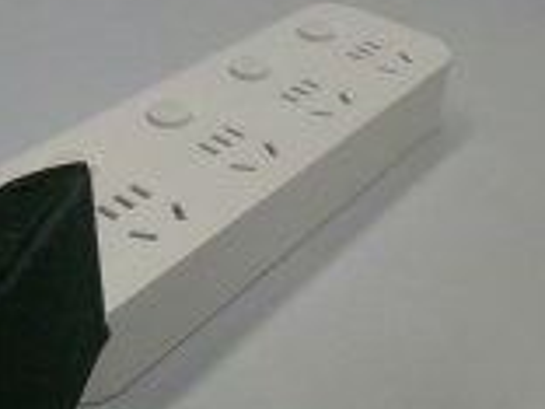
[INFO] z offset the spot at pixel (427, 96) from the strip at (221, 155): 0.06 metres.
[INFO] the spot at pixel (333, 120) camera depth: 0.26 metres.
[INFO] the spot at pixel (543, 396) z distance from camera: 0.21 metres.
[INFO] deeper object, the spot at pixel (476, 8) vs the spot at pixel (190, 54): The spot at pixel (476, 8).
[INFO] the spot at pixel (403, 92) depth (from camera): 0.28 metres.
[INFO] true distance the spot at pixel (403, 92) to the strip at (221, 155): 0.08 metres.
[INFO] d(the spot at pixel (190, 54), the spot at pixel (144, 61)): 0.02 metres.
